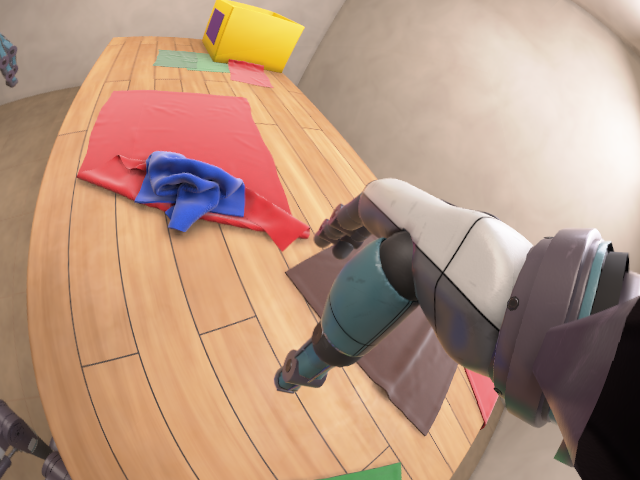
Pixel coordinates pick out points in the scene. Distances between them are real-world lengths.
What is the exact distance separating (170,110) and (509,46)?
7.213ft

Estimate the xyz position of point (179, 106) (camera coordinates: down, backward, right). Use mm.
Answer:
(-409, -597, -430)

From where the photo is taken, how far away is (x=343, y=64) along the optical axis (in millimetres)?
2300

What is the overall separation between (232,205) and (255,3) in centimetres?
272.3

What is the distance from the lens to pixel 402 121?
1.974 meters

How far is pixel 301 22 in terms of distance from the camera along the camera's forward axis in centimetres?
210.8

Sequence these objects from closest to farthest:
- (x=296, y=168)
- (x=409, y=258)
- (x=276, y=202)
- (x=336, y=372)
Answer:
(x=409, y=258)
(x=336, y=372)
(x=276, y=202)
(x=296, y=168)

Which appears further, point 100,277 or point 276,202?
point 276,202

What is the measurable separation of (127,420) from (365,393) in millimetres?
390

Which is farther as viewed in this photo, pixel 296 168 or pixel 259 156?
pixel 296 168

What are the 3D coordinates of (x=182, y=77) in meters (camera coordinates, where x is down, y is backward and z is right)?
(-0.626, -0.707, -0.530)

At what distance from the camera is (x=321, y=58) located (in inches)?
99.14

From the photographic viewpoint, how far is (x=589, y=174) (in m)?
0.890

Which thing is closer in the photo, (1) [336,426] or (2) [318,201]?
(1) [336,426]

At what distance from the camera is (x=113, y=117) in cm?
45.2

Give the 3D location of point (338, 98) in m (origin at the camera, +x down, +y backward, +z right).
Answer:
(-1.595, -2.476, 0.209)

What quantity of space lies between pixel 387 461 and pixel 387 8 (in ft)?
10.301

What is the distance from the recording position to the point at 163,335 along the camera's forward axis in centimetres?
29.3

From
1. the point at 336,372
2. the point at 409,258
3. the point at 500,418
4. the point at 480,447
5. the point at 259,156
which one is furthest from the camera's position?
the point at 500,418

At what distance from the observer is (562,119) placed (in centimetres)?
95.1

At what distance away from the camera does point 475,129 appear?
1501mm

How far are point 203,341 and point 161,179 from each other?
0.942ft

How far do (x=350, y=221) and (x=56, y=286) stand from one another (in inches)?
17.68
